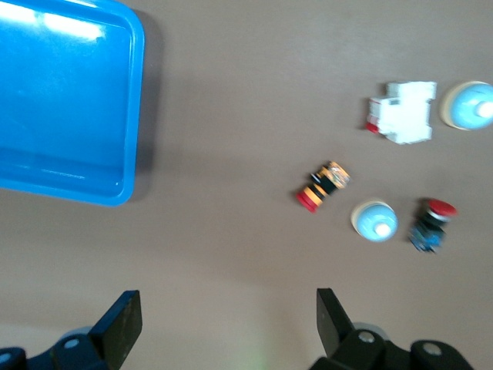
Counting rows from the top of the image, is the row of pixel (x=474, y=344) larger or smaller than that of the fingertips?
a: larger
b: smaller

a

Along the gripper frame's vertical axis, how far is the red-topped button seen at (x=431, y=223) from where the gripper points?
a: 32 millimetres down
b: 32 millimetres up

a

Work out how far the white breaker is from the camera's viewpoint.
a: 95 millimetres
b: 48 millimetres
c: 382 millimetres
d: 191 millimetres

c

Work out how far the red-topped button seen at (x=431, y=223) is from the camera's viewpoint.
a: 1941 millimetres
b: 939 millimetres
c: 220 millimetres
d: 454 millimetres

d

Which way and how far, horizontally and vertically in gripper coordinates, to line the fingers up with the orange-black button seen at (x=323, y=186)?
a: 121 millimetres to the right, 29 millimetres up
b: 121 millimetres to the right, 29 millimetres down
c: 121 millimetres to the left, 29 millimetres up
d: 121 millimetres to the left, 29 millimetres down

a

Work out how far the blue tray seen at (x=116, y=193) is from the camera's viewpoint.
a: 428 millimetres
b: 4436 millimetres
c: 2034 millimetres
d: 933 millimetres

a

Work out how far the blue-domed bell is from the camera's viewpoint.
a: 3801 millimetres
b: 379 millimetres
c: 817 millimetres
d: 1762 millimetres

b

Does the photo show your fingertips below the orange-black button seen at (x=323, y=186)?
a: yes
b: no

a

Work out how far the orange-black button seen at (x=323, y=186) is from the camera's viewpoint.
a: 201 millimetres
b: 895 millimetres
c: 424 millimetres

c

